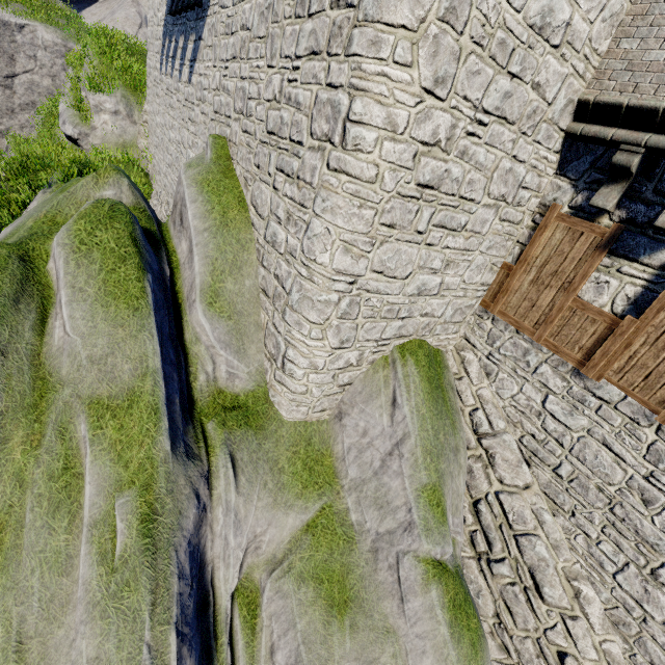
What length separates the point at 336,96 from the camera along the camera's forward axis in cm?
409

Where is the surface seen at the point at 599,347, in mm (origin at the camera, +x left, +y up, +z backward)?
(-4355, -246, -5434)

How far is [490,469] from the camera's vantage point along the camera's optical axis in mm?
6848

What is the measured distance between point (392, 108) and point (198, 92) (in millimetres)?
7948

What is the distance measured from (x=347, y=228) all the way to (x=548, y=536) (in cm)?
660

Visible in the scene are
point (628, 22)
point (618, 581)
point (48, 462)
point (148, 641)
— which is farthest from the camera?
point (618, 581)

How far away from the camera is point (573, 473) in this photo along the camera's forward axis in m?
5.85

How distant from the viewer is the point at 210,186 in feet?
22.1

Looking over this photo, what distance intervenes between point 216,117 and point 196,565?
29.9ft

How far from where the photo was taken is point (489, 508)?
269 inches

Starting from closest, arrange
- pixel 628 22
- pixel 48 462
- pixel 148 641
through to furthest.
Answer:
pixel 148 641 → pixel 48 462 → pixel 628 22

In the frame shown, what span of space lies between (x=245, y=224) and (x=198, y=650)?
266 inches

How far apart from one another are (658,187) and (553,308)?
84.4 inches

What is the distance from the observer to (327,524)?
19.3ft

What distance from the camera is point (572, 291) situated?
18.5 feet

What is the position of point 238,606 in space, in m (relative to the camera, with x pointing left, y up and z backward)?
(1.58, -4.59, -5.58)

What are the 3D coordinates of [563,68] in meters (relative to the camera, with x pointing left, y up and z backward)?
(-3.16, 3.62, -4.55)

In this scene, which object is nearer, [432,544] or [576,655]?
[432,544]

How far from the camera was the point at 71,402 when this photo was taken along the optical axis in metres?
4.46

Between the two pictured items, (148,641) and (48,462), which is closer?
(148,641)

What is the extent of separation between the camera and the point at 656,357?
4863 millimetres

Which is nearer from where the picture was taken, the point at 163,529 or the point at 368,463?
the point at 163,529

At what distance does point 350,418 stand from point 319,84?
530cm
